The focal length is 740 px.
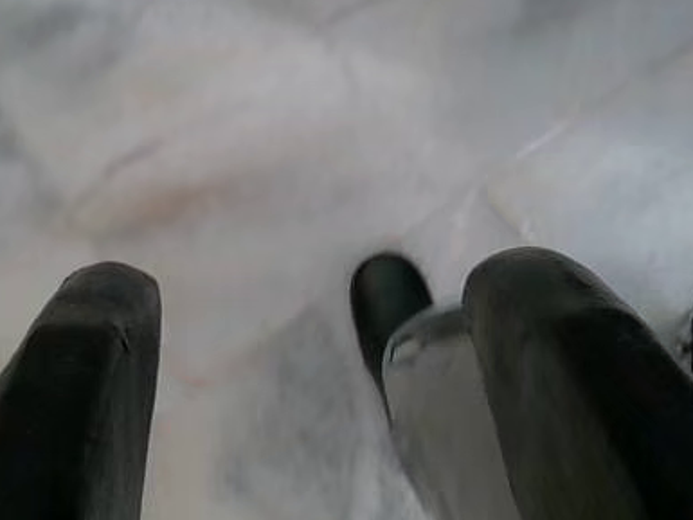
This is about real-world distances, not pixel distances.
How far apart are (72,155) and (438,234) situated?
0.347 metres

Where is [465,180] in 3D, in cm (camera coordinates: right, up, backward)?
(10.5, 7.1, -66.3)

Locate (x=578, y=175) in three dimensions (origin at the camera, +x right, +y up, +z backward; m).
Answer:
(0.204, 0.075, -0.665)

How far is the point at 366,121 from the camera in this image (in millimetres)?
660

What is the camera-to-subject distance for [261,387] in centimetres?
66.6

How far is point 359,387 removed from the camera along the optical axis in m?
0.668

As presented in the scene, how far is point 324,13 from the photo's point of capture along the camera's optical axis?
0.656 m

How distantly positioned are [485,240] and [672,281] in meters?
0.164

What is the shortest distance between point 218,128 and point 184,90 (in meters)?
0.048

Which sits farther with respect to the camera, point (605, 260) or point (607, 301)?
point (605, 260)

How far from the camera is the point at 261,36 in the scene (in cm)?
65.5

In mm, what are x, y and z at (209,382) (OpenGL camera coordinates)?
(-126, -113, -666)

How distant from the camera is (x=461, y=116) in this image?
0.661m

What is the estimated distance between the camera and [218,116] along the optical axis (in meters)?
0.658

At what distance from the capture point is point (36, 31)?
0.656 meters

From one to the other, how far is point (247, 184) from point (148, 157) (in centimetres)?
9.7

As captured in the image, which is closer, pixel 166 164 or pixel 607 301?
pixel 607 301

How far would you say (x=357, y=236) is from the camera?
0.663m

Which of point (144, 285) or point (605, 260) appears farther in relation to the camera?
point (605, 260)

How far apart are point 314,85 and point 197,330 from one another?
0.249 meters

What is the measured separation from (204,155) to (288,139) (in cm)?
7.9
